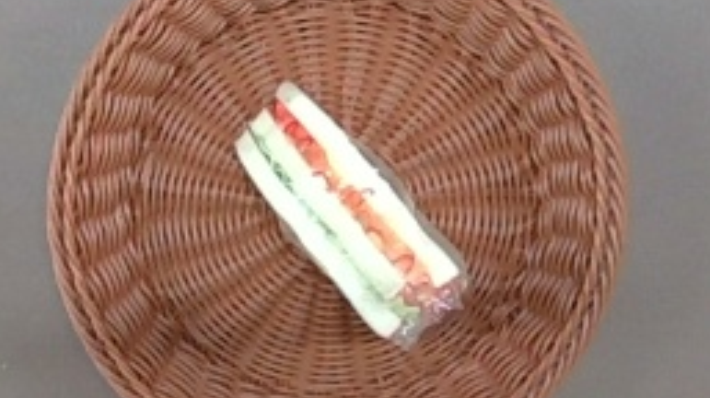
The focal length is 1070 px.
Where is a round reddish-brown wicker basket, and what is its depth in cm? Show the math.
Pixel: (153, 310)
Endpoints: (48, 200), (625, 200)
Apparent size = 625 - 48 = 577 px
True size ~ 29.3 cm
Depth = focal length * true size / apparent size = 1070 * 29.3 / 577 = 54.3 cm
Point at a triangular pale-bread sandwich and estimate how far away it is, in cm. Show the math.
Pixel: (349, 211)
Endpoints: (304, 251), (391, 178)
Apparent size = sqrt((391 - 304)**2 + (251 - 178)**2) = 114 px
True size ~ 5.3 cm
Depth = focal length * true size / apparent size = 1070 * 5.3 / 114 = 49.7 cm
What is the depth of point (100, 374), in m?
0.621
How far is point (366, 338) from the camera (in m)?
0.604
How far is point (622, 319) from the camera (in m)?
0.611
